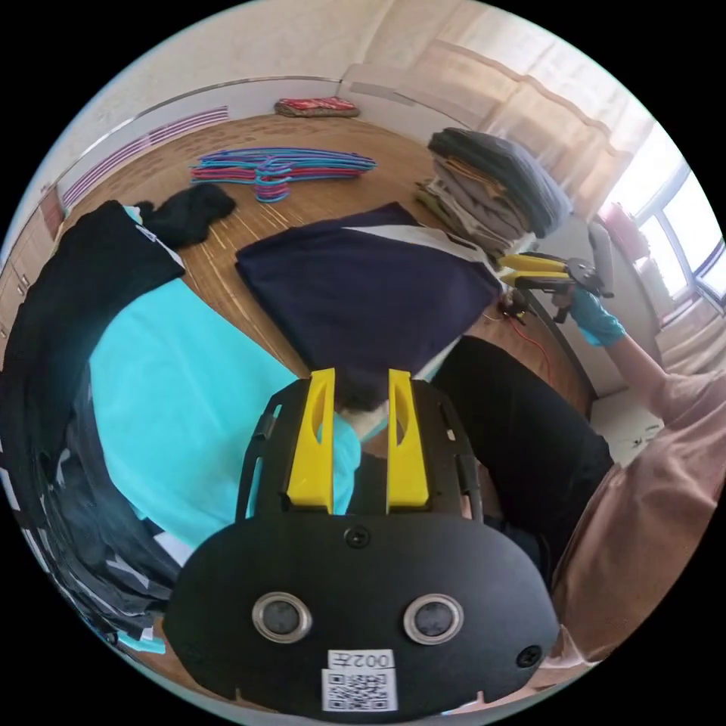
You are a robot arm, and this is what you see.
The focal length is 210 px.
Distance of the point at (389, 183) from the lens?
48.8 cm
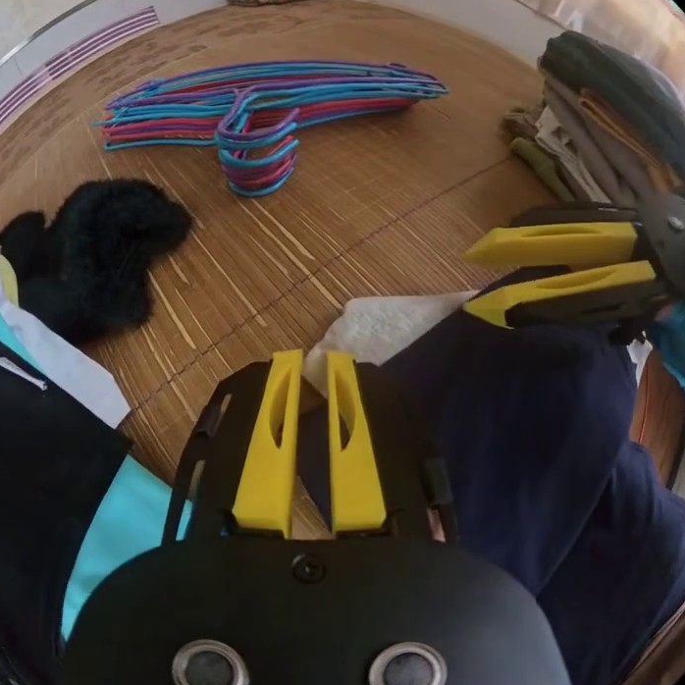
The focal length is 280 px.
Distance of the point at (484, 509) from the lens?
16.6 cm
